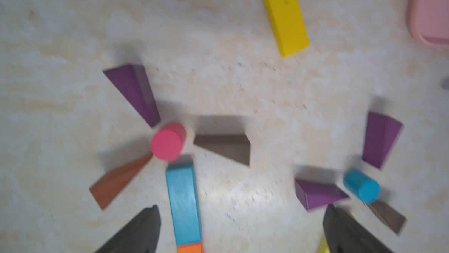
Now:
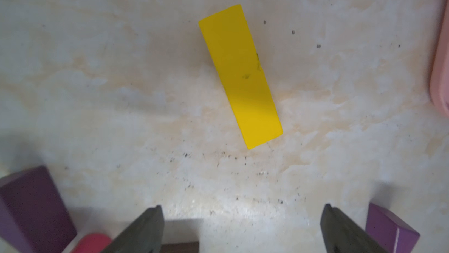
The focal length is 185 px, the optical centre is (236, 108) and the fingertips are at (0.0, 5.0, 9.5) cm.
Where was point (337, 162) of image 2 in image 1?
[344, 77]
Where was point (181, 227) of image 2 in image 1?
[233, 122]
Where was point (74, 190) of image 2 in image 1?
[161, 86]
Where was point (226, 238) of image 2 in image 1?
[264, 133]
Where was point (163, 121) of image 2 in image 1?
[225, 37]
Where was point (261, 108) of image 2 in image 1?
[295, 25]
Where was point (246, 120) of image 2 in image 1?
[285, 32]
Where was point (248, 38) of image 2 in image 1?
out of view
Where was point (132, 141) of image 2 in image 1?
[203, 51]
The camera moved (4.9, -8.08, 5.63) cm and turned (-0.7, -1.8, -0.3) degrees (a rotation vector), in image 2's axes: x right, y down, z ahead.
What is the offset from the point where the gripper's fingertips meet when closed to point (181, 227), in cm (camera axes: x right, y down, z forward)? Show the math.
Match in image 1: (233, 122)
Lens distortion: small
With the camera's turn undone = (233, 122) rotated by (0.7, 1.8, 0.3) degrees = (239, 120)
Shift in y = 120 - 227 = -107 px
Pixels from centre = 120 - 108 = 12 px
Depth = (focal length · move down - pixels from centre · move ahead) / shift = (185 · (-8.08) - 12 · 5.63) / (-107) = (-1494.8 - 67.56) / (-107) = -1562.36 / (-107) = 14.6 cm
Right of the camera ≈ -4.4 cm
Down from the camera ≈ 8.8 cm
Offset = (right, down, depth) - fingertips = (-4.4, 8.8, 14.6) - (0.0, 5.0, 9.5) = (-4.4, 3.8, 5.1) cm
If I closed now, would that point be between the fingertips? no
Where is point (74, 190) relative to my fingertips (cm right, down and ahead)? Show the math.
Match in image 1: (161, 86)
Lens distortion: small
With the camera's turn undone = (161, 86) rotated by (0.7, 1.8, 0.3) degrees = (168, 84)
Shift in y = 84 - 190 = -106 px
Pixels from centre = 84 - 108 = -24 px
Depth = (focal length · move down - pixels from centre · move ahead) / shift = (185 · (-8.08) - (-24) · 5.63) / (-106) = (-1494.8 - (-135.12)) / (-106) = -1359.68 / (-106) = 12.8 cm
Right of the camera ≈ -11.3 cm
Down from the camera ≈ 5.3 cm
Offset = (right, down, depth) - fingertips = (-11.3, 5.3, 12.8) - (0.0, 5.0, 9.5) = (-11.3, 0.3, 3.3) cm
If I closed now, would that point be between the fingertips? no
